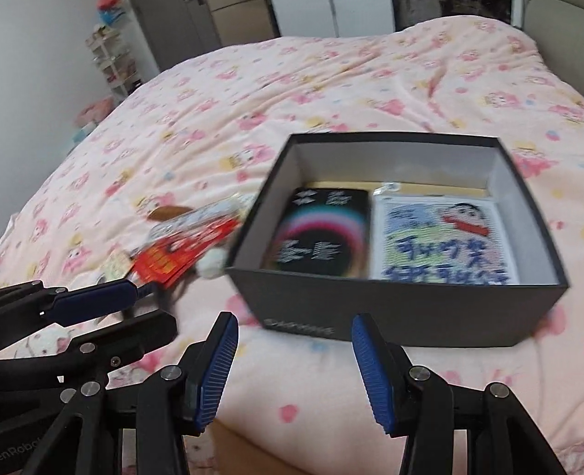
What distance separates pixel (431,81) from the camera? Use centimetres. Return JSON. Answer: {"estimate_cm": 56.6}
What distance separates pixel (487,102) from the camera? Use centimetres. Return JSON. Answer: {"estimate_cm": 43.9}
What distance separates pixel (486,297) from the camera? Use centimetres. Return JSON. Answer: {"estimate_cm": 17.0}
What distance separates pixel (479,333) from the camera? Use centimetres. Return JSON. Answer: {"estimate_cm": 20.3}
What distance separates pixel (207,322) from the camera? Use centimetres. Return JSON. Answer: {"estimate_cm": 30.3}
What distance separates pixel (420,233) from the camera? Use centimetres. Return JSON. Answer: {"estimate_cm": 29.5}
